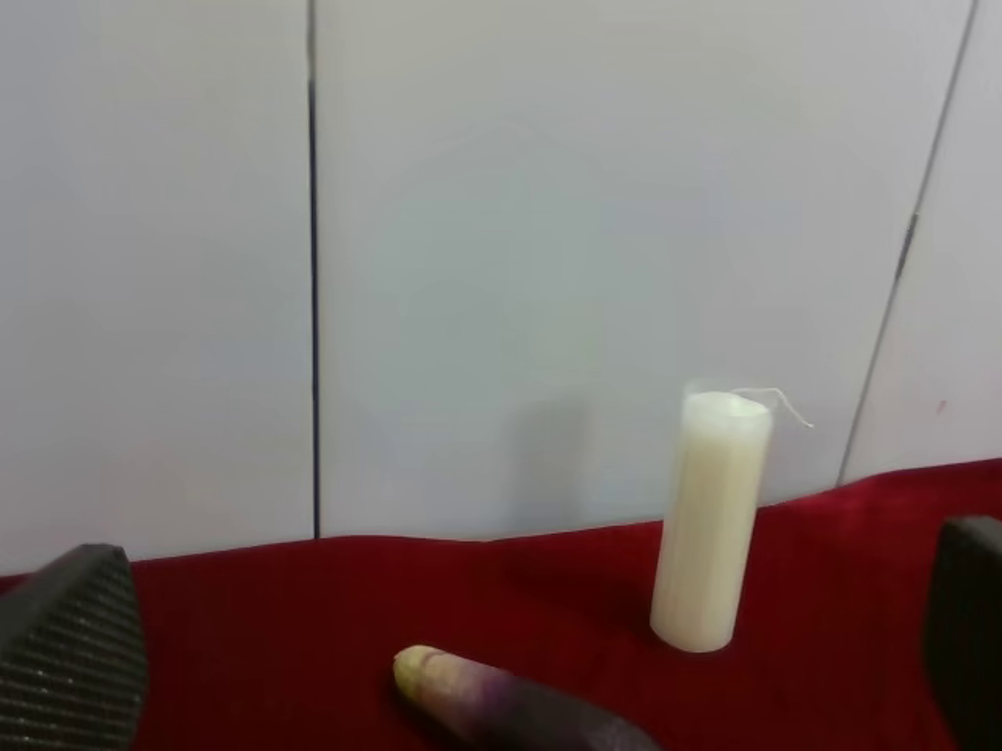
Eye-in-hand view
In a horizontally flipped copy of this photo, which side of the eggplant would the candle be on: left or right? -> left
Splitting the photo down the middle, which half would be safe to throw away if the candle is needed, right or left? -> left
